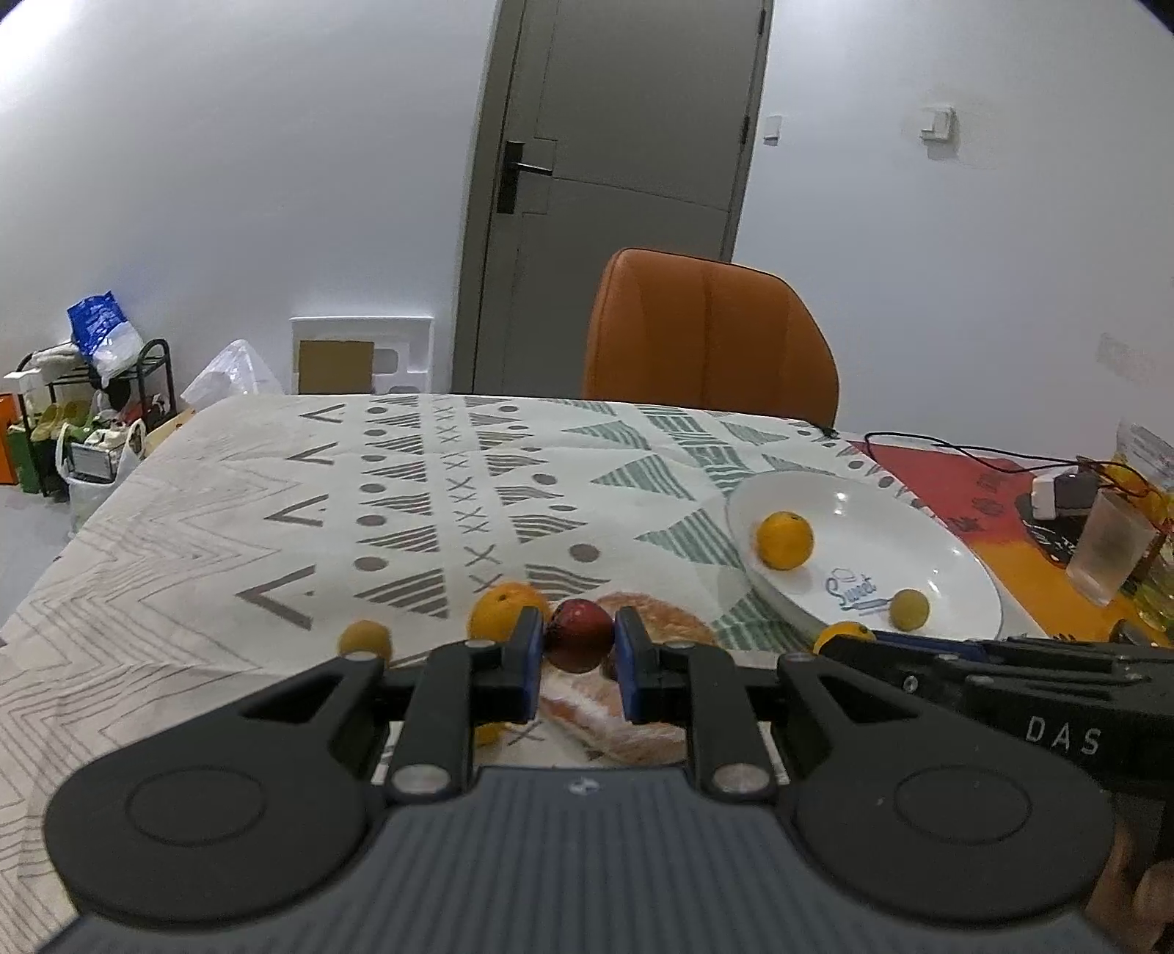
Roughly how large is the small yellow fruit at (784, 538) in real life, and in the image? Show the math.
True size ≈ 3.7 cm
Opposite edges: (784, 511), (784, 569)
Size in pixels = 569 - 511 = 58 px
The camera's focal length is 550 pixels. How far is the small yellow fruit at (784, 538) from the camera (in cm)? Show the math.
Depth = focal length * true size / size in pixels = 550 * 3.7 / 58 = 35.1 cm
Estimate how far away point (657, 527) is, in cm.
36.6
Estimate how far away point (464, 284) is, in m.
1.570
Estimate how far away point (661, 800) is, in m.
0.055
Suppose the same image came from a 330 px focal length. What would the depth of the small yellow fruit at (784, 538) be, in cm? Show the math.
Depth = focal length * true size / size in pixels = 330 * 3.7 / 58 = 21.1 cm
